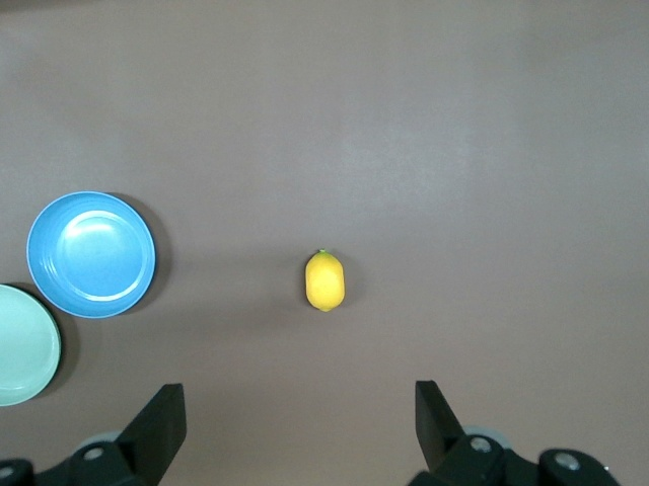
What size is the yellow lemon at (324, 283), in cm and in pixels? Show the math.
Real size: about 9.0 cm
Edge pixels: (322, 250), (327, 311)
Size in the image = sqrt((327 - 322)^2 + (311 - 250)^2) = 61 px
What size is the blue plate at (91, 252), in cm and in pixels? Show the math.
Real size: about 19.5 cm
Edge pixels: (27, 254), (154, 254)
Size in the image = 154 - 27 = 127 px
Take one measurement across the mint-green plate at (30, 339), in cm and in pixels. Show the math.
Real size: about 16.6 cm
Edge pixels: (30, 296), (30, 398)
Size in the image = 398 - 296 = 102 px
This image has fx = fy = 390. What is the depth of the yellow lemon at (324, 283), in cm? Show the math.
Depth = focal length * real size / size in the image = 390 * 9.0 / 61 = 57.5 cm
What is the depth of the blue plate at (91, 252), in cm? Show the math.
Depth = focal length * real size / size in the image = 390 * 19.5 / 127 = 59.9 cm
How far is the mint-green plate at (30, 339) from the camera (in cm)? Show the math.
Depth = focal length * real size / size in the image = 390 * 16.6 / 102 = 63.5 cm
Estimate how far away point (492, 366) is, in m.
0.634
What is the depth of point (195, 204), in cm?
61.4
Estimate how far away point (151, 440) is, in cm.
12.0
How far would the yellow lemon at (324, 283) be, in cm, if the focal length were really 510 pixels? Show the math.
Depth = focal length * real size / size in the image = 510 * 9.0 / 61 = 75.2 cm
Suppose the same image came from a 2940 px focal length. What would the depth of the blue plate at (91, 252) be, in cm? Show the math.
Depth = focal length * real size / size in the image = 2940 * 19.5 / 127 = 451.4 cm
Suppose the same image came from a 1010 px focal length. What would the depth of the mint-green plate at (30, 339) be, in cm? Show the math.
Depth = focal length * real size / size in the image = 1010 * 16.6 / 102 = 164.4 cm
